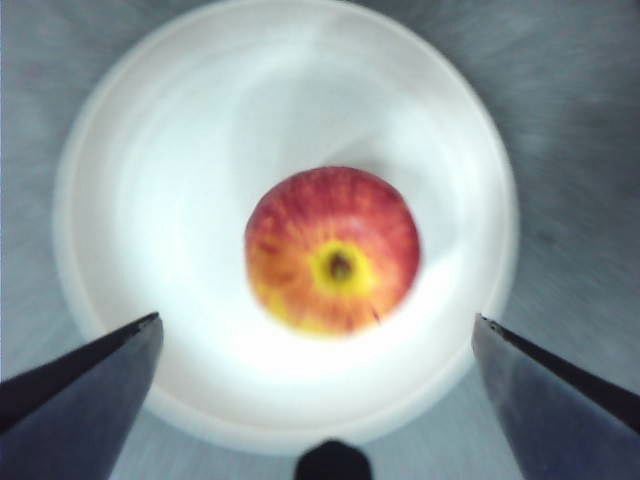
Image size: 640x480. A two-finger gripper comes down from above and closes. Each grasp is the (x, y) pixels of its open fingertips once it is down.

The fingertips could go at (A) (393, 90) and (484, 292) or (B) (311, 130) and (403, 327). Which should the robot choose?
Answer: B

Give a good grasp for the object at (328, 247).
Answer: [[225, 233], [442, 252]]

